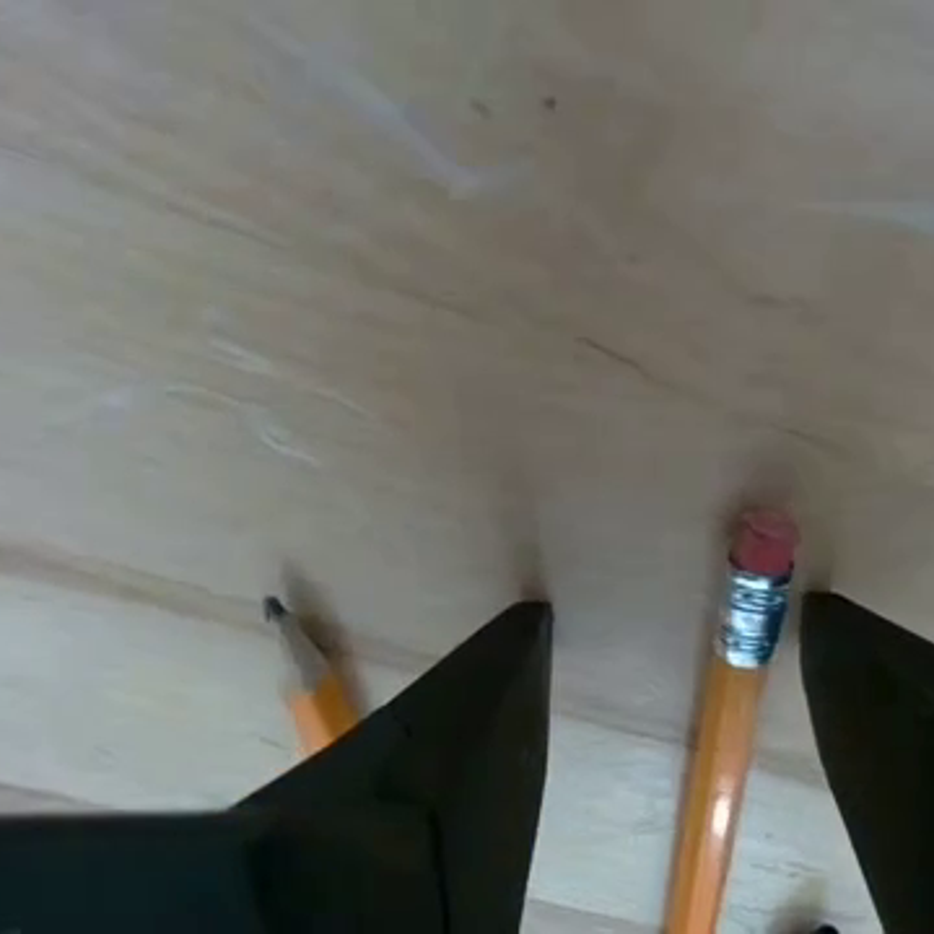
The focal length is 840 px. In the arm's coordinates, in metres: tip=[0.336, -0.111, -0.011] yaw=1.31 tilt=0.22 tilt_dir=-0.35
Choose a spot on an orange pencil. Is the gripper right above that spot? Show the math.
Orange pencil: at (764, 546)
Where the gripper would land: (666, 621)
Gap right in the image ≈ 0.011 m
Gap up in the image ≈ 0.014 m
Image right, in the arm's axes = (cos(yaw), sin(yaw)) = (cos(1.31), sin(1.31)) = (0.258, 0.966)
Image up, in the arm's axes = (-sin(yaw), cos(yaw)) = (-0.966, 0.258)
Move = gap right · image right + gap up · image up = 0.011 · (0.258, 0.966) + 0.014 · (-0.966, 0.258) = (-0.011, 0.014) m
Goal = tip + move = (0.336, -0.111) + (-0.011, 0.014) = (0.325, -0.097) m
Distance to move = √((-0.011)² + 0.014²) = 0.018 m
Lined up (within 0.02 m)? 0.018 < 0.02, so yes
